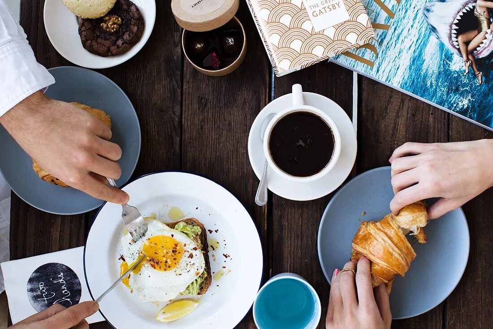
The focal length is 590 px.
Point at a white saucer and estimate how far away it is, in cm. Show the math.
Location: (321, 183)
Opposite edges: (254, 170), (354, 132)
Apparent size = √((354 - 254)² + (170 - 132)²) = 107 px
Real size ≈ 15.2 cm
Distance from the camera = focal length · real size / apparent size = 590 · 15.2 / 107 = 83.8 cm
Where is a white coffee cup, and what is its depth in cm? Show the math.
Location: (302, 108)
Opposite edges: (295, 85), (309, 181)
Apparent size = √((309 - 295)² + (181 - 85)²) = 97 px
Real size ≈ 13.0 cm
Distance from the camera = focal length · real size / apparent size = 590 · 13.0 / 97 = 79.1 cm
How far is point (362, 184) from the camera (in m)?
0.84
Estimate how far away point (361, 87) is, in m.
0.88
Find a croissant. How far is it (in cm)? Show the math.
Location: (390, 242)
Opposite edges: (371, 284), (423, 202)
Apparent size = √((423 - 371)² + (284 - 202)²) = 97 px
Real size ≈ 13.2 cm
Distance from the camera = focal length · real size / apparent size = 590 · 13.2 / 97 = 80.3 cm
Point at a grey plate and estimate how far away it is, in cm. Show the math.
Location: (429, 257)
Opposite edges: (330, 202), (457, 282)
Apparent size = √((457 - 330)² + (282 - 202)²) = 150 px
Real size ≈ 21.5 cm
Distance from the camera = focal length · real size / apparent size = 590 · 21.5 / 150 = 84.6 cm
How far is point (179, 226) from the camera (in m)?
0.86
